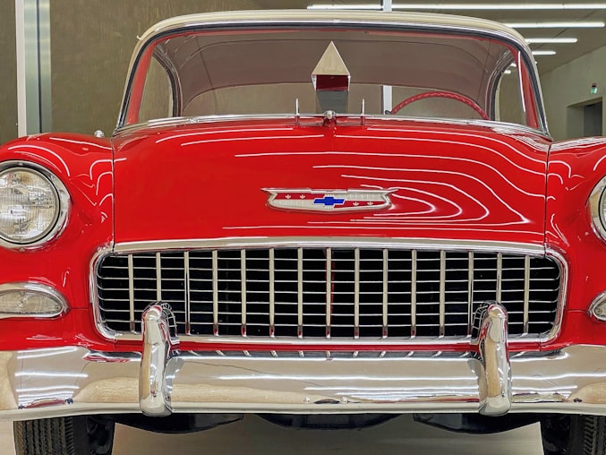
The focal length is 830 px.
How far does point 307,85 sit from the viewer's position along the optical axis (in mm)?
2763

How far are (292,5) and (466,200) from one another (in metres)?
4.73

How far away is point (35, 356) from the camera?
158 cm

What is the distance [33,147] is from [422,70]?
4.55 feet

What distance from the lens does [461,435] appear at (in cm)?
248

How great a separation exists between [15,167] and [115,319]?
36 centimetres

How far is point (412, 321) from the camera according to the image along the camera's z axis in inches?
64.0

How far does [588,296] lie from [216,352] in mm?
737

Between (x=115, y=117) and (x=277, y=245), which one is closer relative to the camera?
(x=277, y=245)

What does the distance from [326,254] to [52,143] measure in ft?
1.99

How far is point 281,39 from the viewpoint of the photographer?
2.56 meters

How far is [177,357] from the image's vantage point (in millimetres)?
1552

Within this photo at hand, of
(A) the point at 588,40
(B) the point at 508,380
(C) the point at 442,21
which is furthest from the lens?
(A) the point at 588,40

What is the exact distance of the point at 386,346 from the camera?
1618 millimetres

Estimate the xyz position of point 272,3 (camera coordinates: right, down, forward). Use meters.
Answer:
(-0.22, -1.63, 6.02)

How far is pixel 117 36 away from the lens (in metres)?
6.02

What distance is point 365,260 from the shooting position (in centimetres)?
162

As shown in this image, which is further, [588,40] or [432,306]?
[588,40]

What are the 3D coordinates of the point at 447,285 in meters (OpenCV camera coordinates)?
(0.29, 0.12, 1.66)

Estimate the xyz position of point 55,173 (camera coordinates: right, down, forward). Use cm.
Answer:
(-48, -11, 163)

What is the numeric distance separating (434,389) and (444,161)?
1.49ft

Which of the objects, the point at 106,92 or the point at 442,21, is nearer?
the point at 442,21

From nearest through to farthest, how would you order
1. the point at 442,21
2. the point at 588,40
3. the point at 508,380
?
the point at 508,380 → the point at 442,21 → the point at 588,40
